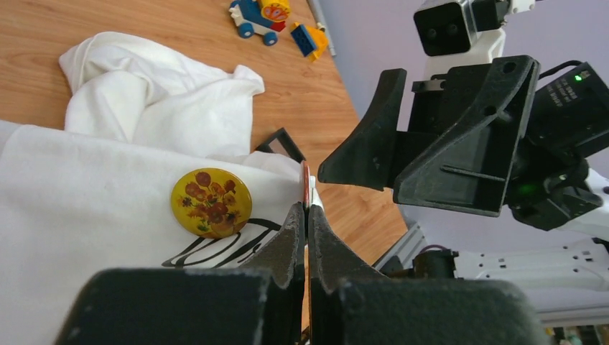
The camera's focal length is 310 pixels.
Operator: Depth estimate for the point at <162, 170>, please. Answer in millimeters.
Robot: around 181 mm
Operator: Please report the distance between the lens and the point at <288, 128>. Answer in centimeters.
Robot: around 56.1 cm
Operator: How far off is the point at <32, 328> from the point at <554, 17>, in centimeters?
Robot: around 89.4 cm
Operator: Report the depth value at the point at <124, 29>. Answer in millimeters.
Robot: around 378 mm
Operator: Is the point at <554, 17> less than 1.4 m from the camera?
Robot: yes
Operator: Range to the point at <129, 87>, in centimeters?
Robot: around 29.4 cm
